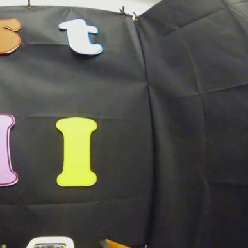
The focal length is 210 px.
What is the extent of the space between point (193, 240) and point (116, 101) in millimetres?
786

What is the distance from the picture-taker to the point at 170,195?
90.2 centimetres

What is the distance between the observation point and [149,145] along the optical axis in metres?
1.00

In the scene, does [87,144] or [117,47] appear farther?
[117,47]

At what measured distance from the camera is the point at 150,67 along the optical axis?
108.5cm

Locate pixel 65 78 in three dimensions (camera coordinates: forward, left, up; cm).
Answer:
(89.2, 24.4, 23.7)

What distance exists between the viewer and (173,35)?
96.4 cm

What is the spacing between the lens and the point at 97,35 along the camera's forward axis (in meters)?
1.03

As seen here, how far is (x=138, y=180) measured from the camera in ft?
3.07

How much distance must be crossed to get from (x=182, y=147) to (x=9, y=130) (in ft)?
2.41

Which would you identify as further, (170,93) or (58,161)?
(170,93)

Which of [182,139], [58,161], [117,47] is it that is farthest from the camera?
[117,47]

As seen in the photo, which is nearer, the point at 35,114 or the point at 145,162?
the point at 35,114

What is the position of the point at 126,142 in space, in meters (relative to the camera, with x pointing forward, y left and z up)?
(0.947, -0.013, -0.091)

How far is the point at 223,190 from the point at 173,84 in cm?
55.8

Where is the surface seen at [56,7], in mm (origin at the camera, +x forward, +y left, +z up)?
(988, 298, 776)

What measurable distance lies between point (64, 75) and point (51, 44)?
0.695ft

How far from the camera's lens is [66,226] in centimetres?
74.0

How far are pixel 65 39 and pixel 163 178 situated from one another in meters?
0.89

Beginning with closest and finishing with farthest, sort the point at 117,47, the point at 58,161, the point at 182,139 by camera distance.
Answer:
the point at 58,161, the point at 182,139, the point at 117,47

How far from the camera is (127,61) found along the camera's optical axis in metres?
1.07

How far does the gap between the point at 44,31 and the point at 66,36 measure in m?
0.11

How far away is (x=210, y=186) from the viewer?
769mm
